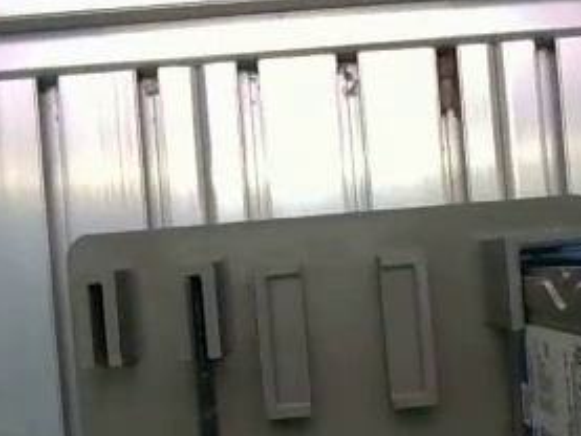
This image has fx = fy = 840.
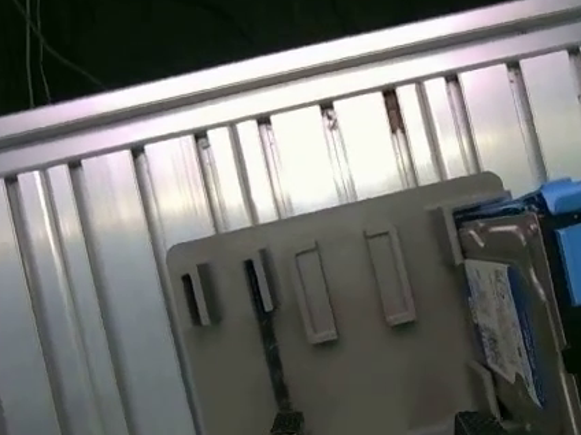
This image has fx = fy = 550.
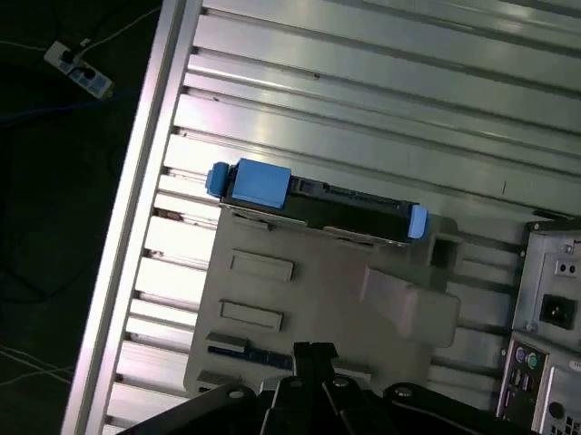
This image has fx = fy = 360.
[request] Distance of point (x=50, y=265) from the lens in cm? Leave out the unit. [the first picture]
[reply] 33.3
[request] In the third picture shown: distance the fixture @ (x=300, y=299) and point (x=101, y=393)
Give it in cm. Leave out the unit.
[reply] 20.5
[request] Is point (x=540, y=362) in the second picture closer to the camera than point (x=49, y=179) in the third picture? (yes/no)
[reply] Yes
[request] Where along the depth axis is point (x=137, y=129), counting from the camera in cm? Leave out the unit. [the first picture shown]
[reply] 33.5
